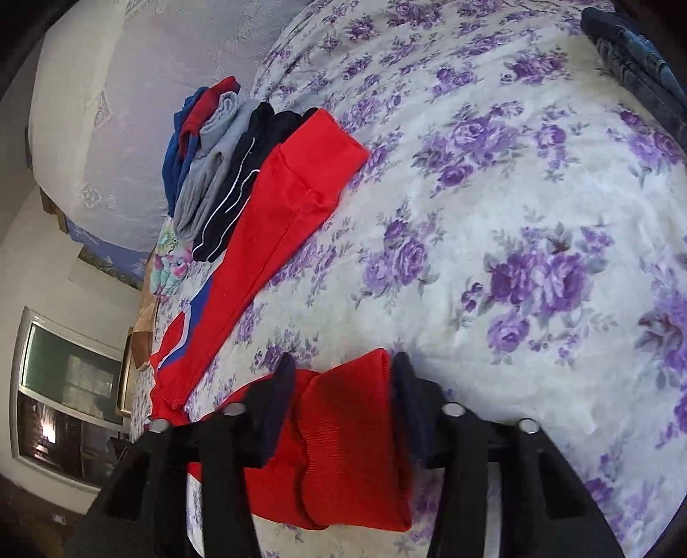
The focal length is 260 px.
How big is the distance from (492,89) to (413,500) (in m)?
0.238

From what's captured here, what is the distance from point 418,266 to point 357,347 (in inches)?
2.00

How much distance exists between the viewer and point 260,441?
0.219ft

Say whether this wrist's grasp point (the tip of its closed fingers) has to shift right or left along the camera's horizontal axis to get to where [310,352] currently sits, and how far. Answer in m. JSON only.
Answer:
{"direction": "left", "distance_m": 0.023}

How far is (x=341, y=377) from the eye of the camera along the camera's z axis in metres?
0.117

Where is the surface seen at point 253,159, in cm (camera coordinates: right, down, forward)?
(-11.8, -17.3, 29.6)

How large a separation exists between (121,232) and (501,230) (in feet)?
4.925

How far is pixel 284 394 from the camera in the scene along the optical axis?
93 millimetres

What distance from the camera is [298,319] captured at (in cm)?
18.2

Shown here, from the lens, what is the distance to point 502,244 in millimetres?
94

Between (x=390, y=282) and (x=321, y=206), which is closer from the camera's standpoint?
(x=390, y=282)

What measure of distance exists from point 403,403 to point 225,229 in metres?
0.381

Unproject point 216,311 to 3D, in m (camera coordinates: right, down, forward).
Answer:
(-0.145, 0.021, 0.273)

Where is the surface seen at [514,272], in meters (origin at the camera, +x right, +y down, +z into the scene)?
(0.065, -0.008, 0.086)

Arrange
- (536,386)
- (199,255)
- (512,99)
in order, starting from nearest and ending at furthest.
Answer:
(536,386)
(512,99)
(199,255)

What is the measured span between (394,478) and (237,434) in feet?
0.198

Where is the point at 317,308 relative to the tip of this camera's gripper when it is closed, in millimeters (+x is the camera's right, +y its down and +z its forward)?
(-19, -27, 41)

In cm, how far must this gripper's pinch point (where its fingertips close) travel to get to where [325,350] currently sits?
2.6

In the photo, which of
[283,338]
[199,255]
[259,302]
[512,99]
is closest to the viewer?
[512,99]

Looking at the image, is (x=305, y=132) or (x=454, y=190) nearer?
(x=454, y=190)

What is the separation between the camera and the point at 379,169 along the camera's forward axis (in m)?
0.177

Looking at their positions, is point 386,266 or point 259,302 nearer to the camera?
point 386,266

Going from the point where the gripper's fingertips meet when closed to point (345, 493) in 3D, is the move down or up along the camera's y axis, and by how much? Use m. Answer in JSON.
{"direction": "down", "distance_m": 0.047}

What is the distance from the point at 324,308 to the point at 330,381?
2.22 inches

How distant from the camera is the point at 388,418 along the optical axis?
0.310 feet

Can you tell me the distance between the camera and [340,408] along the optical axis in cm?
10.8

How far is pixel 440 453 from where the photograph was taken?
0.060 meters
